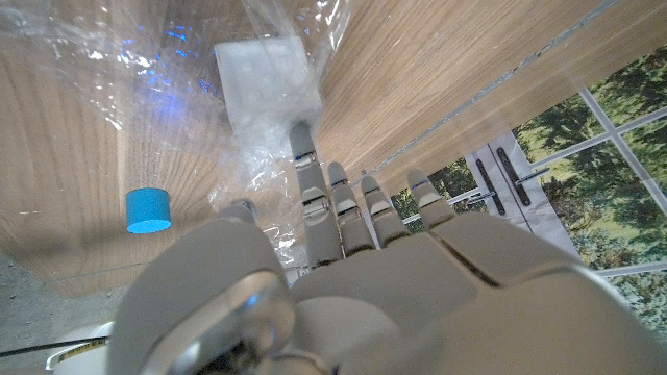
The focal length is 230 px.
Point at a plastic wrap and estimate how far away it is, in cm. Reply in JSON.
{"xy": [126, 51], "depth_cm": 12.8}
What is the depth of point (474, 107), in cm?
33.6
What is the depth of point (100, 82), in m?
0.14
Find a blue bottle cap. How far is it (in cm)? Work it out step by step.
Pixel: (147, 201)
Opposite edges: (146, 189), (149, 232)
Size in the image = sqrt((149 - 146)**2 + (232 - 189)**2) = 43 px
True size ~ 4.5 cm
Distance from the camera = focal length * true size / size in the image = 230 * 4.5 / 43 = 24.1 cm
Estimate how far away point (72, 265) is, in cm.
37.9
